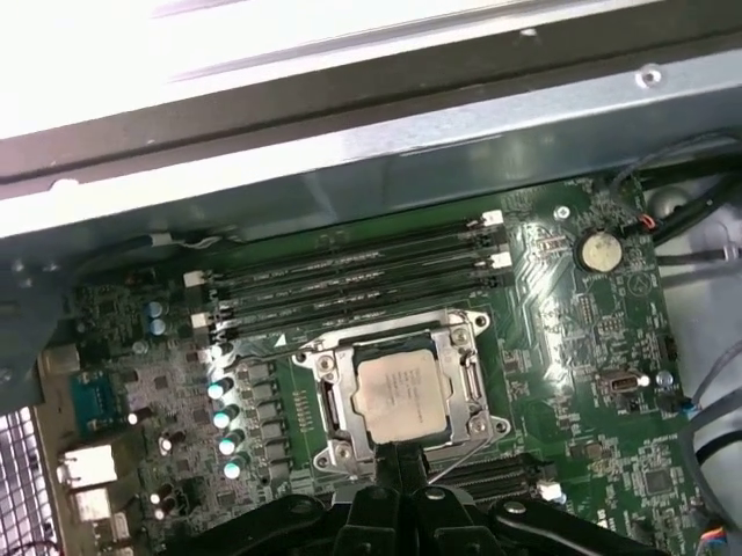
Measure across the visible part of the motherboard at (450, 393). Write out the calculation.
True size ≈ 27.7 cm
Edge pixels: (142, 440), (675, 359)
Size in the image = √((675 − 142)² + (440 − 359)²) = 539 px
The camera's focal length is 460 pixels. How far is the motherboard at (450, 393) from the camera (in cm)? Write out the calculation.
Distance = focal length × true size ÷ size in the image = 460 × 27.7 ÷ 539 = 23.6 cm
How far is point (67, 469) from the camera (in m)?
0.209
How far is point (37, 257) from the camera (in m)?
0.171
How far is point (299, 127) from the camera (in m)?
0.087
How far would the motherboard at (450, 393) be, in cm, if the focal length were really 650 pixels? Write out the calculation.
Distance = focal length × true size ÷ size in the image = 650 × 27.7 ÷ 539 = 33.4 cm
